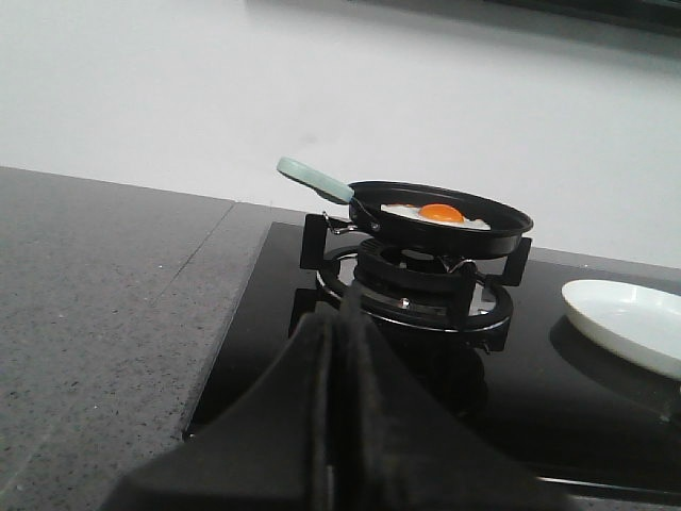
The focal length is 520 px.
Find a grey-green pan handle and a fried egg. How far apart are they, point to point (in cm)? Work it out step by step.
Grey-green pan handle: at (334, 191), depth ≈ 38.0 cm
Fried egg: at (433, 213), depth ≈ 47.3 cm
Difference across the image ≈ 8.9 cm
Depth difference = 47.3 - 38.0 = 9.3 cm
Total distance = sqrt(difference across the image^2 + depth difference^2) = sqrt(8.9^2 + 9.3^2) = 12.9 cm
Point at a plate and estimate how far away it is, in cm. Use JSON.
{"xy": [632, 319], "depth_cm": 49.7}
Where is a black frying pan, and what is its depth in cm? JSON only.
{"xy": [419, 234], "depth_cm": 38.9}
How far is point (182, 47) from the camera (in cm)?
67.4
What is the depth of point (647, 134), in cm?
71.8
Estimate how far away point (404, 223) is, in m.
0.39
